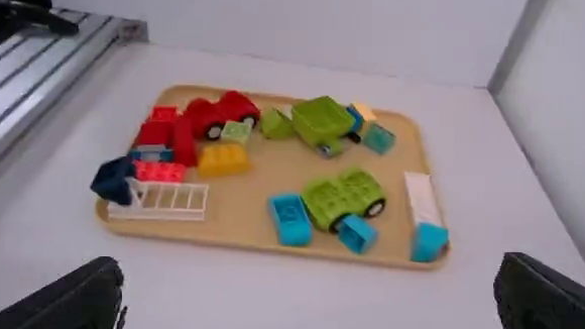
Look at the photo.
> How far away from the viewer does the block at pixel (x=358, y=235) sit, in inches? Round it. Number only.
16
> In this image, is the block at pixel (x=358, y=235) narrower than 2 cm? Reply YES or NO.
NO.
